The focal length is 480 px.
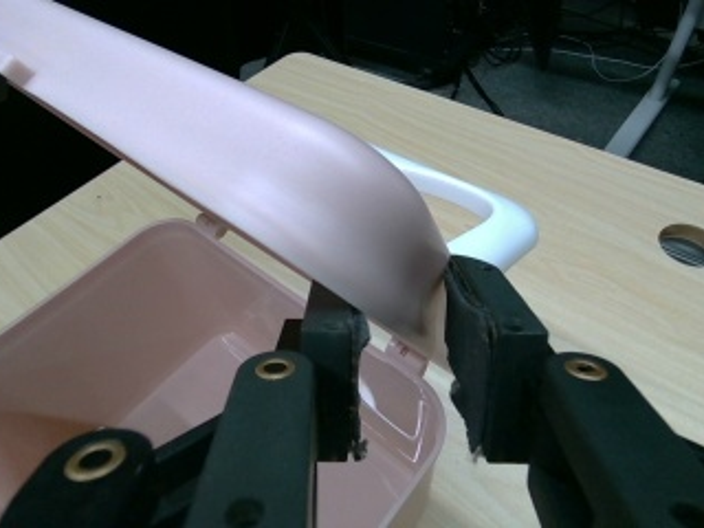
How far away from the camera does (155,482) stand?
6.1 cm

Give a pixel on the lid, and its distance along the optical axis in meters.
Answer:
[227,141], 0.080 meters

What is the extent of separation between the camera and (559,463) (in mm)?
68

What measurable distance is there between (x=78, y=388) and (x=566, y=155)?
47.9cm

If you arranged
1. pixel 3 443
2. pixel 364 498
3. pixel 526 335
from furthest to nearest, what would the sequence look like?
pixel 364 498
pixel 3 443
pixel 526 335

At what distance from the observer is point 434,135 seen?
1.741 feet

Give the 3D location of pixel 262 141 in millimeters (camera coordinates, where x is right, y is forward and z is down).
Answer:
(-15, 79, -20)

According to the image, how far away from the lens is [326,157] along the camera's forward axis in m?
0.08

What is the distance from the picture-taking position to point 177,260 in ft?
1.03

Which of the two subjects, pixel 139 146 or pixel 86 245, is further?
pixel 86 245

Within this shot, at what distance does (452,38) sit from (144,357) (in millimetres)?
1613

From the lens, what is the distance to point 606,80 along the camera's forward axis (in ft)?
5.43

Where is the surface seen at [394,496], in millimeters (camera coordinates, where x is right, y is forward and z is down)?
(27, 302, 147)

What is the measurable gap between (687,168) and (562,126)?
37.7cm

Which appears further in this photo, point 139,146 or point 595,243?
point 595,243

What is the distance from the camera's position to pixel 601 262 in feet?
1.31

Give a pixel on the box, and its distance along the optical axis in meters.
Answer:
(117, 331), 0.309 meters

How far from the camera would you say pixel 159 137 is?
8.2cm

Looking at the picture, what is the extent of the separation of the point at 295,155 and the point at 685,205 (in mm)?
477
